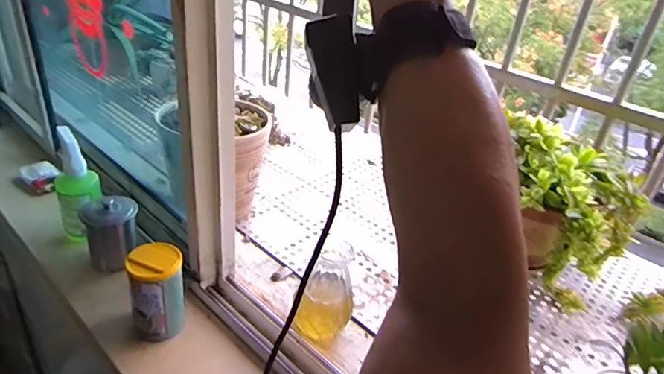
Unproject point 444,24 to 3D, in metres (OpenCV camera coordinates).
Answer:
(0.062, -0.090, 0.252)

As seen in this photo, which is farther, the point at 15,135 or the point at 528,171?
the point at 15,135

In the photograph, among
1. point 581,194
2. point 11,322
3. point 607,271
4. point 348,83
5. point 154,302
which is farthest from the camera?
point 11,322

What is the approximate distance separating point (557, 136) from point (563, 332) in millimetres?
337

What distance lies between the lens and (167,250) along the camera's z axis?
0.58 meters

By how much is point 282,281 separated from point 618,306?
2.055 feet

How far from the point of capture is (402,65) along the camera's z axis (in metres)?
0.27

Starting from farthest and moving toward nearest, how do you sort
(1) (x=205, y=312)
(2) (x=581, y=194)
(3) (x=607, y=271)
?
(3) (x=607, y=271)
(2) (x=581, y=194)
(1) (x=205, y=312)

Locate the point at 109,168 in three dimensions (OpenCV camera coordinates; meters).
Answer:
(-0.440, -0.036, 0.905)

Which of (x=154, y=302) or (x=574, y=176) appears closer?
(x=154, y=302)

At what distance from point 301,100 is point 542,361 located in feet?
3.72

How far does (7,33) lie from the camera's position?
109.7 centimetres

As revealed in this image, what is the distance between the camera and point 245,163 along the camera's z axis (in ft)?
2.80

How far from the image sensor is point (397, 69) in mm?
269

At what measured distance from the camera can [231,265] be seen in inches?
28.56

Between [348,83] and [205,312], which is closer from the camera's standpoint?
[348,83]

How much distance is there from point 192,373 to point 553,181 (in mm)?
621

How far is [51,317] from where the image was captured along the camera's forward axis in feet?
5.52

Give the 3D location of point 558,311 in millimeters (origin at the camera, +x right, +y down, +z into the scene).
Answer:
(412, 227, 831)

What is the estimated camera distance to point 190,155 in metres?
0.57

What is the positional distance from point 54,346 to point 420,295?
187.1 cm

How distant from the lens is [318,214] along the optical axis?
981 millimetres

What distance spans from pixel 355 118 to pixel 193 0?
1.011 feet
